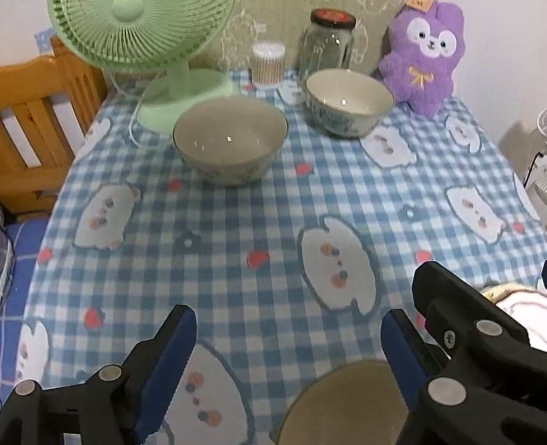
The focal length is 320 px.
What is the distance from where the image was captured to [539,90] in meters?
0.554

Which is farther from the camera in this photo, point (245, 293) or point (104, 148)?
point (104, 148)

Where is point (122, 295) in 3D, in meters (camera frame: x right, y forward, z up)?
(-0.151, 0.284, -0.071)

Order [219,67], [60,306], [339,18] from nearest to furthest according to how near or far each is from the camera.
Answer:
1. [60,306]
2. [339,18]
3. [219,67]

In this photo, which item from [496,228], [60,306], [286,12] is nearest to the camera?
[60,306]

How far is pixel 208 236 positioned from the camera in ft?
1.082

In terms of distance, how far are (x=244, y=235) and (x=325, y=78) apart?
263 millimetres

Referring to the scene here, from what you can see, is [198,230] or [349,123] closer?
[198,230]

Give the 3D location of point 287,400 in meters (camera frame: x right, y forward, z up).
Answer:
(0.011, 0.237, -0.150)

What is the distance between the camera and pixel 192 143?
34.3cm

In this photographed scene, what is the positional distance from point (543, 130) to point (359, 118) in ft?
1.725

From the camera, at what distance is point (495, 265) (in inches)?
12.41

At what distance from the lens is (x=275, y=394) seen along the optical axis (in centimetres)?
24.0

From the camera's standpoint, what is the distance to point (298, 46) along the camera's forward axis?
1.651 ft

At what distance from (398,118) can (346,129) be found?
0.467 feet

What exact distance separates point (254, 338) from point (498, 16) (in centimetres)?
72.2

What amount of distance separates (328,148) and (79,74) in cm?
45.4

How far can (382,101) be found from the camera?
406 mm

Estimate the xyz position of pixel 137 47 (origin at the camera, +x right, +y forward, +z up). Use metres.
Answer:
(-0.147, 0.278, 0.186)

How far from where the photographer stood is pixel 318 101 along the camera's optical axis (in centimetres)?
37.1

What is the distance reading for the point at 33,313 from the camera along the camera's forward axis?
25.8cm

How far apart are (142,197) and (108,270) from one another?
9.9 cm

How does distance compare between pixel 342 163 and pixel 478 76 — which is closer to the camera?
pixel 342 163
